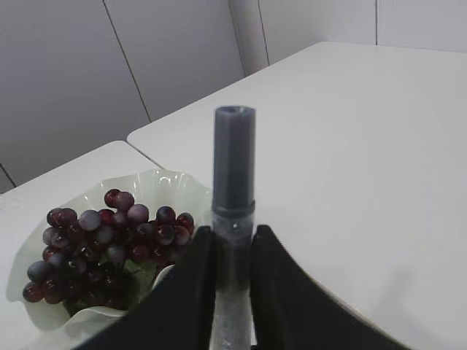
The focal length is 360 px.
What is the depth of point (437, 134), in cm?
49.7
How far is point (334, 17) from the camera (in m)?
0.937
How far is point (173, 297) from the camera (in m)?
0.077
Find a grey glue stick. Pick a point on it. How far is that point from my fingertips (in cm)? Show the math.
Where the fingertips would meet: pixel (231, 236), depth ≈ 12.1 cm
Grey glue stick: pixel (233, 160), depth ≈ 10.4 cm
Ahead = object depth - fingertip depth = 10.4 - 12.1 = -1.7 cm
Right of the fingertips ≈ 0.1 cm
Down from the fingertips ≈ -2.6 cm
Total distance = sqrt(ahead^2 + right^2 + down^2) = sqrt((-1.7)^2 + 0.1^2 + (-2.6)^2) = 3.1 cm
